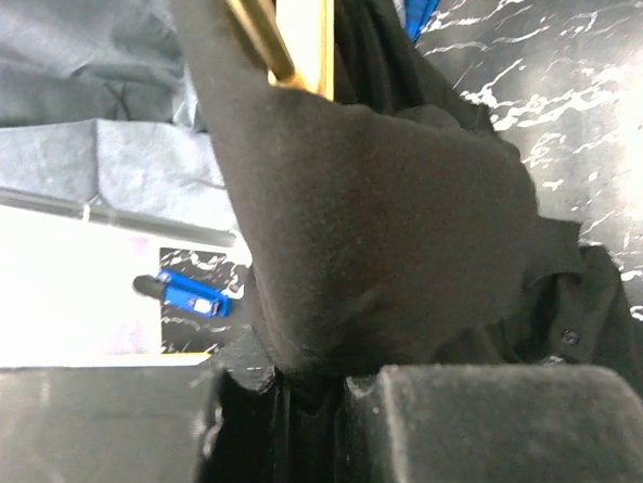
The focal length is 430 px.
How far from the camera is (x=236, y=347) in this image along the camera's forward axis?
0.300 feet

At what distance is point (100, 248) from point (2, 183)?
0.670 ft

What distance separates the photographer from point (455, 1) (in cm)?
47.4

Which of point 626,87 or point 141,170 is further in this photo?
point 141,170

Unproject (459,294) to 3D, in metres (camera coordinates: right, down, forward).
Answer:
(0.030, 0.012, 0.093)

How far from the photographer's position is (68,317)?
594 mm

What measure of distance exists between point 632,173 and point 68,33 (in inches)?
21.41

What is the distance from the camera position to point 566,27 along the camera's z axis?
1.381ft

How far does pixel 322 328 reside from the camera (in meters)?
0.075

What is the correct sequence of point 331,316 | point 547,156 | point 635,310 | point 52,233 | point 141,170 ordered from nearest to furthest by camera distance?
1. point 331,316
2. point 635,310
3. point 547,156
4. point 141,170
5. point 52,233

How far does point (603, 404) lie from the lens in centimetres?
3.2

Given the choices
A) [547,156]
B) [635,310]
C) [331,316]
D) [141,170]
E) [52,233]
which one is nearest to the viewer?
[331,316]

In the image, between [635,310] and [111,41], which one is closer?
[635,310]

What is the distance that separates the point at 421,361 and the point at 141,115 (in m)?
0.545

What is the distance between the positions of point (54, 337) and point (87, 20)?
0.410 metres

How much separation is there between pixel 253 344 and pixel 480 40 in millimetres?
479

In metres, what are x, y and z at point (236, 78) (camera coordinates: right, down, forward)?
(-0.013, -0.025, 0.066)

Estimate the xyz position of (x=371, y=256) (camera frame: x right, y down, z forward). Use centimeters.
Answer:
(0.9, 0.3, 7.5)

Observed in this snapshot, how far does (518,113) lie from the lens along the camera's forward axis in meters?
0.440

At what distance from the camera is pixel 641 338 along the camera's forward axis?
38.4 centimetres

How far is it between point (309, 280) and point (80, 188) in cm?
52.1

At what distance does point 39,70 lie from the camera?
16.58 inches
